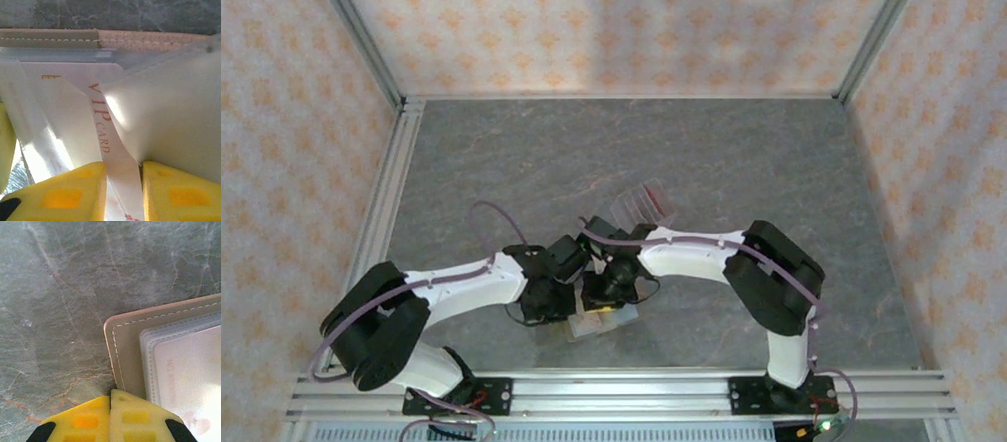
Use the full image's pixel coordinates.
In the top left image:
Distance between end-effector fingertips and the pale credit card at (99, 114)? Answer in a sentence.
Distance from the claw tips to the pale credit card at (99, 114) is estimated at 1.0 in.

